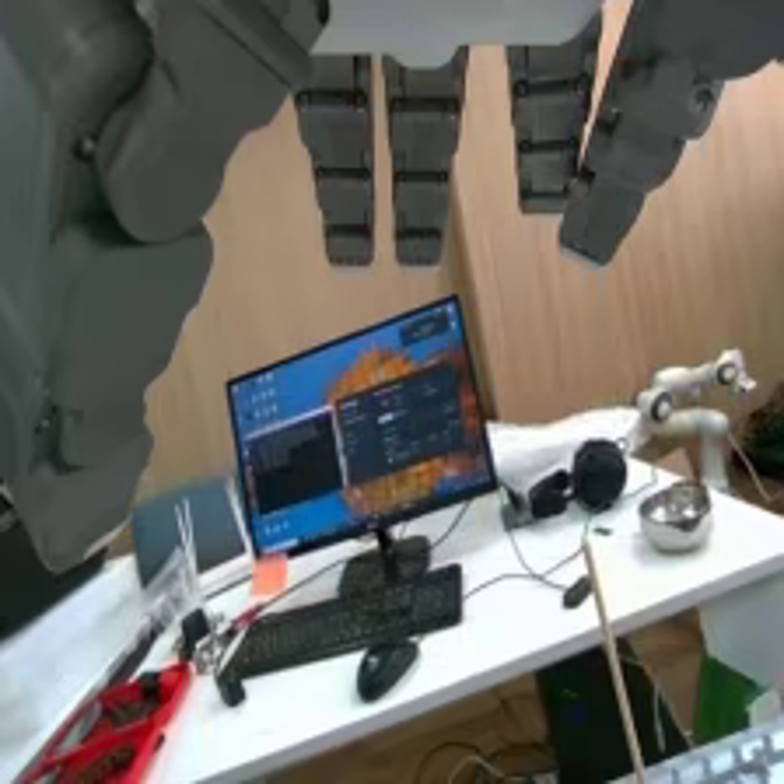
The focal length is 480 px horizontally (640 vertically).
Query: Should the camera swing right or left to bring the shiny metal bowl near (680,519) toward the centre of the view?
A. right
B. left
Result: A. right
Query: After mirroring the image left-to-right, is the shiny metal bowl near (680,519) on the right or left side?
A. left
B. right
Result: A. left
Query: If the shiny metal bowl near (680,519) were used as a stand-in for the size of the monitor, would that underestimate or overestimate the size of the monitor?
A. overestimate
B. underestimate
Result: B. underestimate
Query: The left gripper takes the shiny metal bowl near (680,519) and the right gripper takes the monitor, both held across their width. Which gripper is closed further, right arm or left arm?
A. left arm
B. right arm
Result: A. left arm
